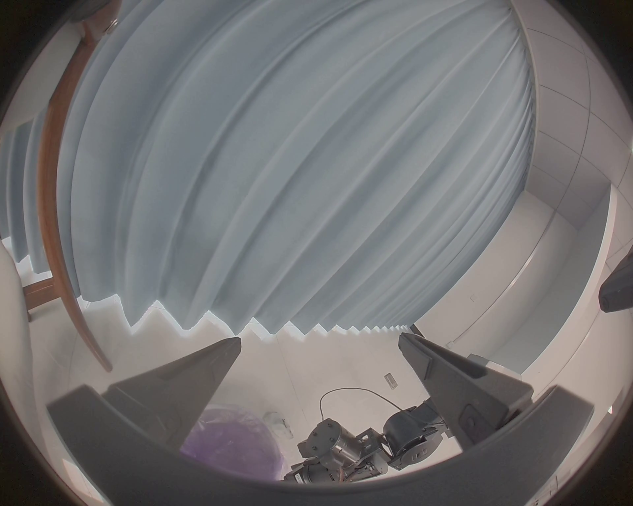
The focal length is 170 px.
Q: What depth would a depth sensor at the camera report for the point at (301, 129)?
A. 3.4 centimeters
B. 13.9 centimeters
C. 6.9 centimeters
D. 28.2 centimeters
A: D
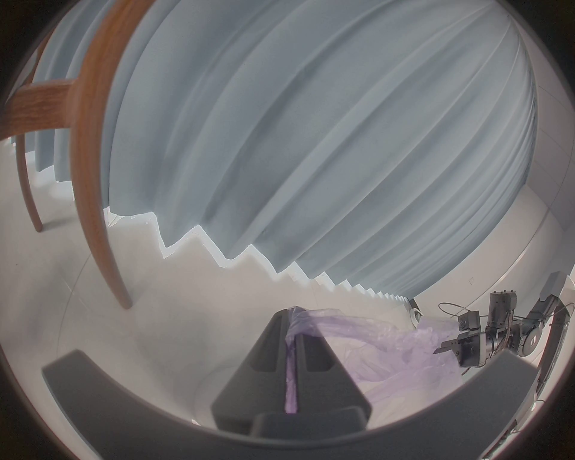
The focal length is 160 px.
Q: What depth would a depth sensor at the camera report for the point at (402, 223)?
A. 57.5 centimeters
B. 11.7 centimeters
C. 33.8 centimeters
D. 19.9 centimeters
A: A
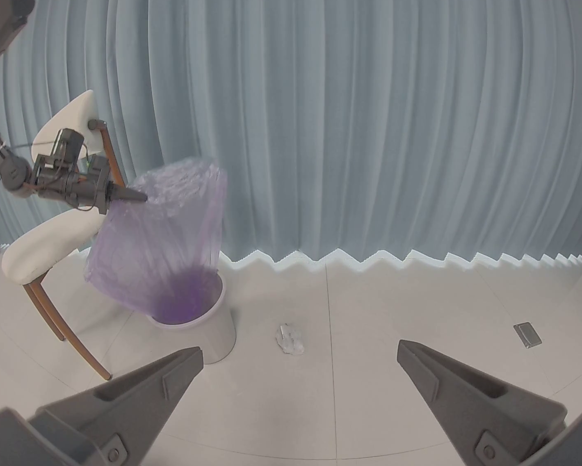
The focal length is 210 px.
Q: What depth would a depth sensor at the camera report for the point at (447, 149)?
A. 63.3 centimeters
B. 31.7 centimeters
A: A
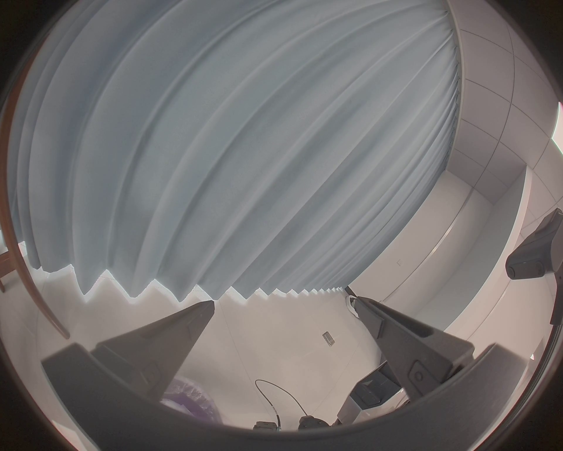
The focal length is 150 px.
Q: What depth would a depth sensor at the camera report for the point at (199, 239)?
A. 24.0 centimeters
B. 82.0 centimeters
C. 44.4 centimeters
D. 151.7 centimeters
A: C
